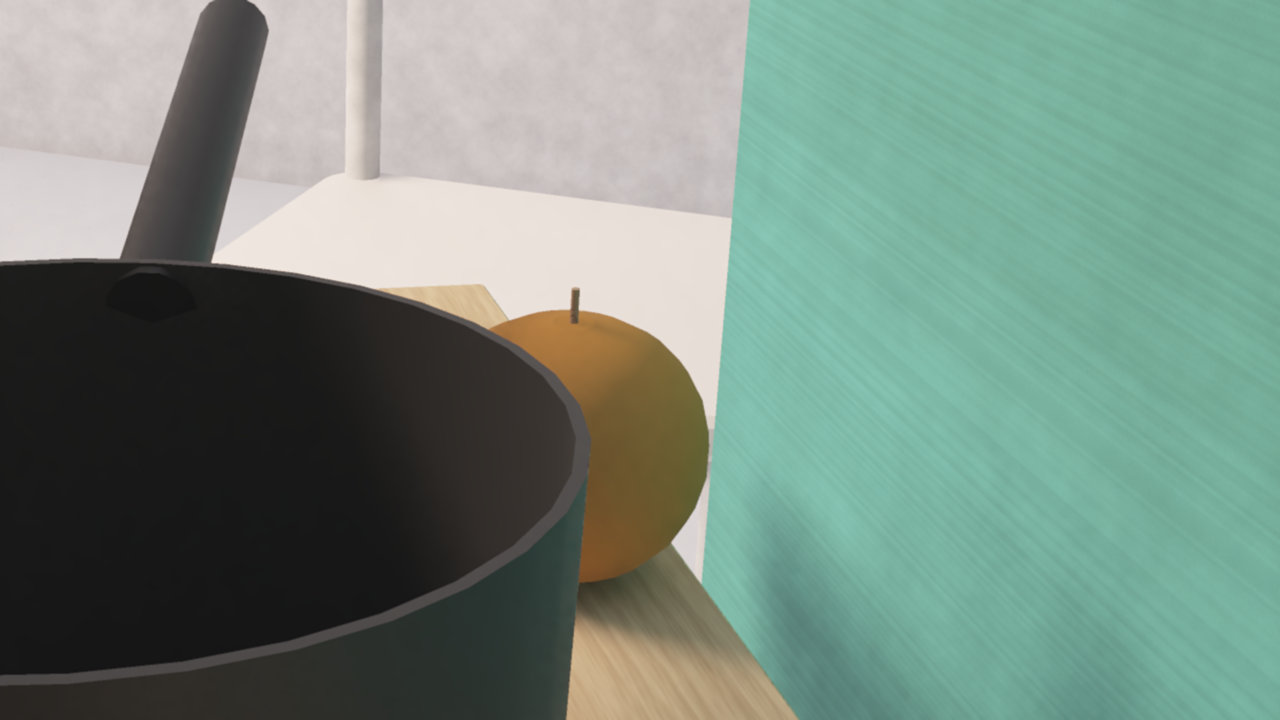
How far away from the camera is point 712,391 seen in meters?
1.276

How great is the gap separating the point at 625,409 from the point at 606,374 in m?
0.011

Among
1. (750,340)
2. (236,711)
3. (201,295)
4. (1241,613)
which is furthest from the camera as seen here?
(750,340)

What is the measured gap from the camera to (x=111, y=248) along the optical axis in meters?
2.882

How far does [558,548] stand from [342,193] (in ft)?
4.194

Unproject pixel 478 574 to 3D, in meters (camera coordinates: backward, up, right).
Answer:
(-0.347, -0.036, -0.027)

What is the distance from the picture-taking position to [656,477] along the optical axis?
1.851ft

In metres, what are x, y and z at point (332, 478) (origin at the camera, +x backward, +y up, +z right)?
(-0.496, -0.029, -0.074)

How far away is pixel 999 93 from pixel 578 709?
0.245 meters

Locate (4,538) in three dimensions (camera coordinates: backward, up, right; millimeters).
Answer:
(-499, -43, -155)

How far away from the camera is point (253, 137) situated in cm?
321.3

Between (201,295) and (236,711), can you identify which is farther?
(201,295)

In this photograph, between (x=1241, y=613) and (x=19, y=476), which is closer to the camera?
(x=19, y=476)

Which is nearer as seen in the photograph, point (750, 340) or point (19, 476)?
point (19, 476)

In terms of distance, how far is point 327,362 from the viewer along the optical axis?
487 mm

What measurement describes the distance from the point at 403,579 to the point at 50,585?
90mm

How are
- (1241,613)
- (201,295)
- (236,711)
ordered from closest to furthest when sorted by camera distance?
(236,711), (201,295), (1241,613)

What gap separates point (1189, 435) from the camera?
1.819ft

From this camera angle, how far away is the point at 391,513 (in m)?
0.490

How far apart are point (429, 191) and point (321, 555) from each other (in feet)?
3.789

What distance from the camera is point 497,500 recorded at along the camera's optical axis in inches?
18.14

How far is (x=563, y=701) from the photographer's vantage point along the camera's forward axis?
40.1cm

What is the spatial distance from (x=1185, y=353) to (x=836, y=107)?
0.799 ft
